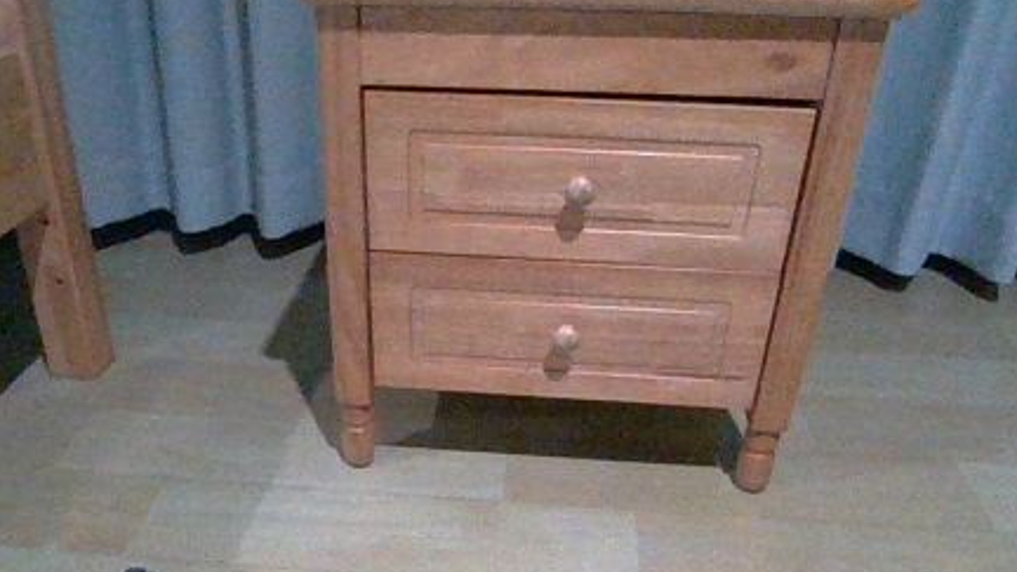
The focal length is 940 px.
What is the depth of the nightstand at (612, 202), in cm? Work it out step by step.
Physical size ~ 41.3 cm
Edge pixels: (329, 184), (839, 217)
Size in the image = sqrt((839 - 329)**2 + (217 - 184)**2) = 511 px
Depth = focal length * physical size / size in the image = 940 * 41.3 / 511 = 76.0 cm
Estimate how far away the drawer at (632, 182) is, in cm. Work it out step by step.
Physical size ~ 34.9 cm
Edge pixels: (367, 171), (797, 190)
Size in the image = sqrt((797 - 367)**2 + (190 - 171)**2) = 430 px
Depth = focal length * physical size / size in the image = 940 * 34.9 / 430 = 76.3 cm
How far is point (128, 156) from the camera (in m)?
1.242
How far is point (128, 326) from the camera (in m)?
1.247
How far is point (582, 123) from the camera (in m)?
0.743
